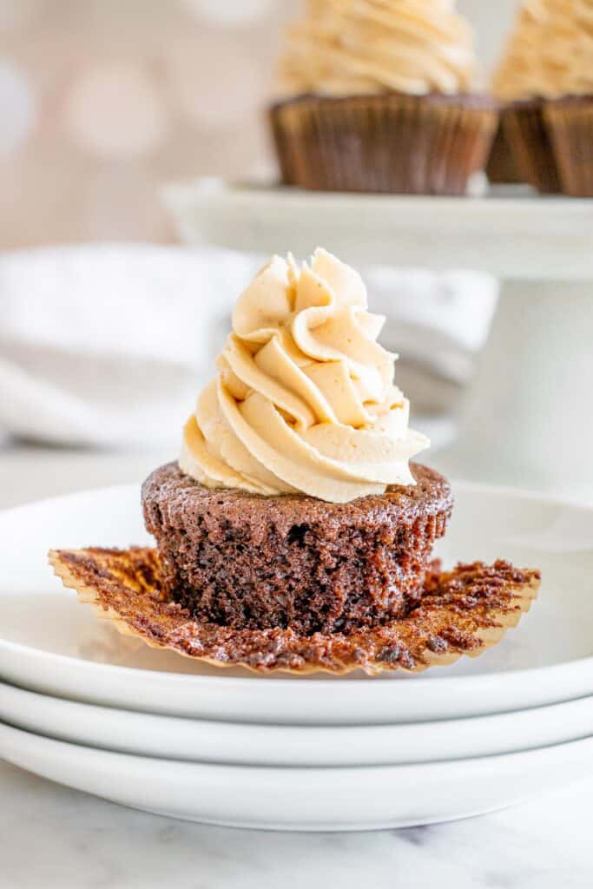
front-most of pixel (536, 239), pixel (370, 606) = pixel (370, 606)
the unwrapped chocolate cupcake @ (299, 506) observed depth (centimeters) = 41
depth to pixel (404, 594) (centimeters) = 42
